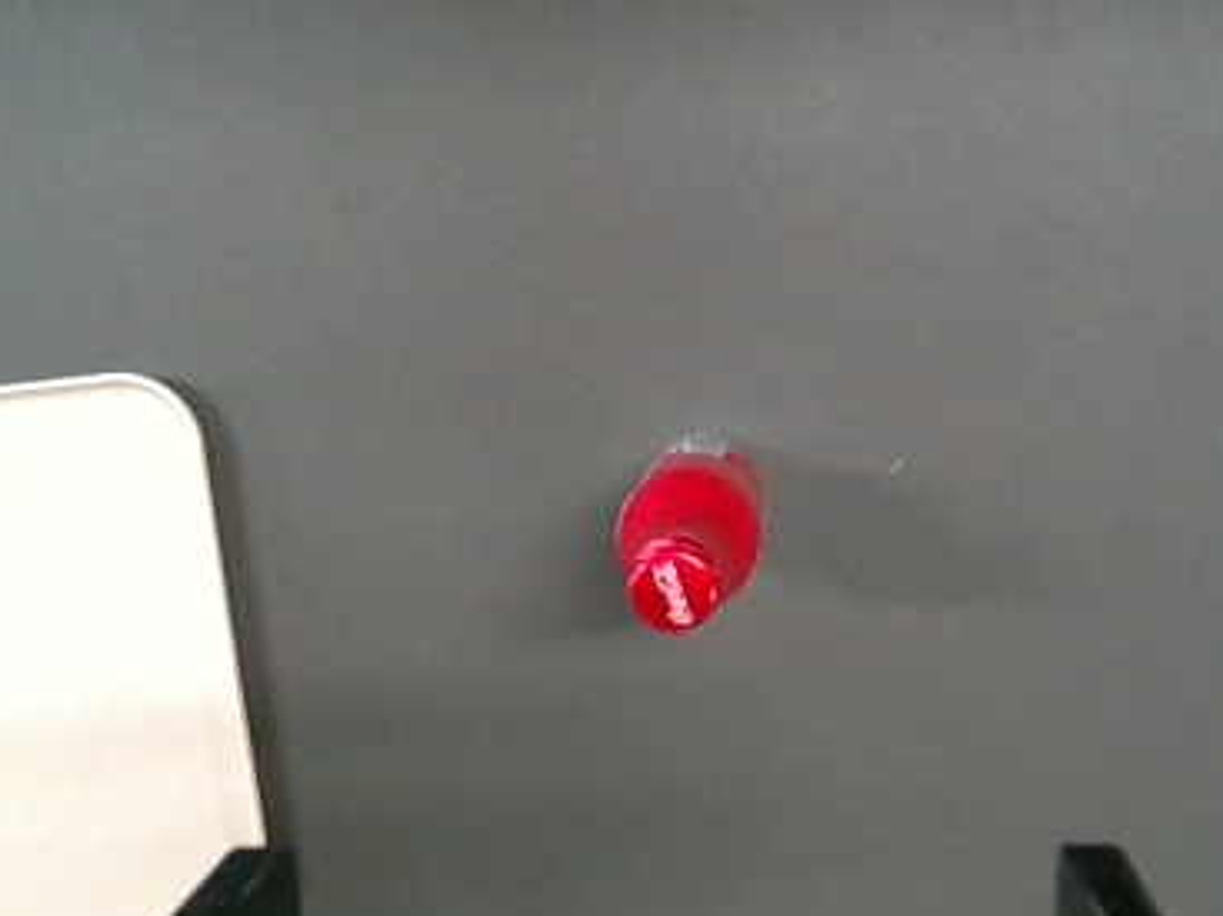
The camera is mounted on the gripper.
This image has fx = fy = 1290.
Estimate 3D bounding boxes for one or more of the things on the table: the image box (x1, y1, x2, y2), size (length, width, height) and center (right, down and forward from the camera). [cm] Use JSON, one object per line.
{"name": "red bottle", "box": [616, 436, 763, 633], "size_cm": [4.8, 4.5, 18.7], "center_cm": [3.2, 1.7, 47.7]}

